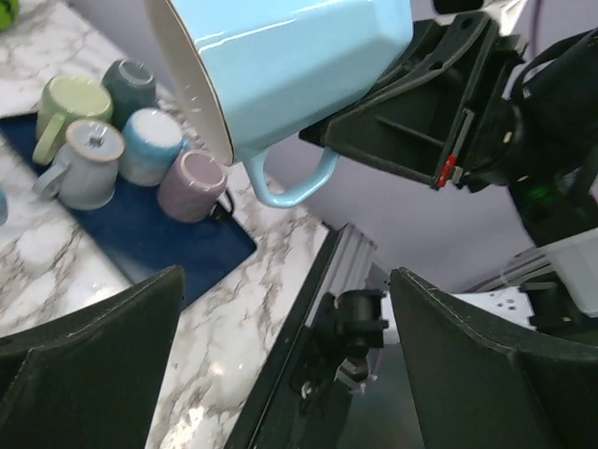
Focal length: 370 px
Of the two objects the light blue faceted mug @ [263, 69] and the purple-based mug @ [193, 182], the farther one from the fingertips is the purple-based mug.
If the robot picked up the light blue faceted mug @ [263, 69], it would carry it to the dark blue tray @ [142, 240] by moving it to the left in the frame.
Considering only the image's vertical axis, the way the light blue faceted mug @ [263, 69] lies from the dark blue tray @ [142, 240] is up.
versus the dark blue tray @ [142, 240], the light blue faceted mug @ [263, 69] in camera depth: closer
